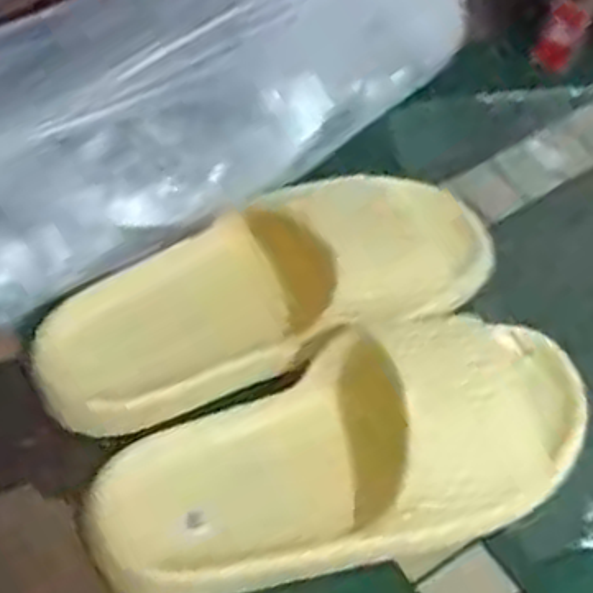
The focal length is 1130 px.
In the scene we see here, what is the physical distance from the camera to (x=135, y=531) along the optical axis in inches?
19.65

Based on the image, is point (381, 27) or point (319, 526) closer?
point (319, 526)

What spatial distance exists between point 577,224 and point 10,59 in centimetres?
33.7

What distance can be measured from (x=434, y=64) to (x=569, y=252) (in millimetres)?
134

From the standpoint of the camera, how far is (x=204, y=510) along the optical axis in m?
0.51

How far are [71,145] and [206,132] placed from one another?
0.07 metres

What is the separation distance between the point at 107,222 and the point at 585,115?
1.024 feet

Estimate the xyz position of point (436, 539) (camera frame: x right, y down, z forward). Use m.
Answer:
(0.064, 0.113, 0.528)

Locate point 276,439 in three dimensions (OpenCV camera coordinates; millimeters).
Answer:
(-10, 67, 530)

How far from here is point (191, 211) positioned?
24.00 inches

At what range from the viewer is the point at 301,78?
2.054 feet

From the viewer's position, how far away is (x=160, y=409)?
0.55 m

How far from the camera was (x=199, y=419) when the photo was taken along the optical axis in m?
0.54

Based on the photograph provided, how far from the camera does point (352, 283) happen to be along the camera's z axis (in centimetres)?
55.6

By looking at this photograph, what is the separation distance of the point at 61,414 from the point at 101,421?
20 mm

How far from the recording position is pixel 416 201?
599 mm

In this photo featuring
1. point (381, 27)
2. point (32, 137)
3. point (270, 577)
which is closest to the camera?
point (270, 577)

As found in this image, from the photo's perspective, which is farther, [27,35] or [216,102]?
[216,102]

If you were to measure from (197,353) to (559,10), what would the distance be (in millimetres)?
334

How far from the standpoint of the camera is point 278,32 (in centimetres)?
61.1

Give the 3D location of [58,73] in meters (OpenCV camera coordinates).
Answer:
(-0.121, -0.113, 0.564)

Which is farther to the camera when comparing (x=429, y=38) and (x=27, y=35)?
(x=429, y=38)

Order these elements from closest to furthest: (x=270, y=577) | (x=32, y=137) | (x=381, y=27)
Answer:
(x=270, y=577) < (x=32, y=137) < (x=381, y=27)
